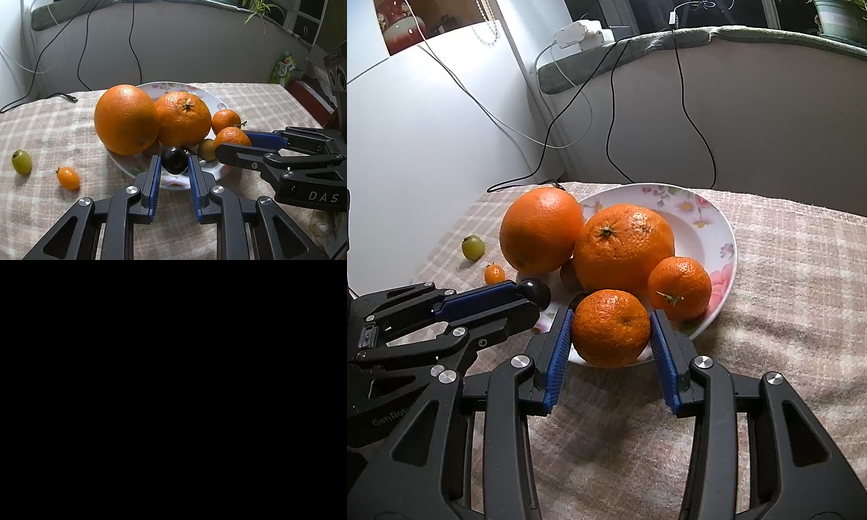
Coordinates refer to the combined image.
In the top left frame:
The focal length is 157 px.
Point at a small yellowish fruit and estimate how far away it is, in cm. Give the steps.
Position in the image: (206, 149)
Edges: (204, 138), (206, 161)
Size in the image = sqrt((206 - 204)**2 + (161 - 138)**2) = 23 px
Physical size ~ 2.6 cm
Depth = focal length * physical size / size in the image = 157 * 2.6 / 23 = 17.7 cm
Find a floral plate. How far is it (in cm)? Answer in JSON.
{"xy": [172, 181], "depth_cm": 14.4}
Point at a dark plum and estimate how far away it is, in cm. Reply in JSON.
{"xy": [175, 159], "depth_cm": 12.0}
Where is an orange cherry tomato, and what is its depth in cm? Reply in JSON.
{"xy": [68, 177], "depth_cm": 13.5}
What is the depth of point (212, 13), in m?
0.472
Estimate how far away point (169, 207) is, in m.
0.148
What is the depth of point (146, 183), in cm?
8.7
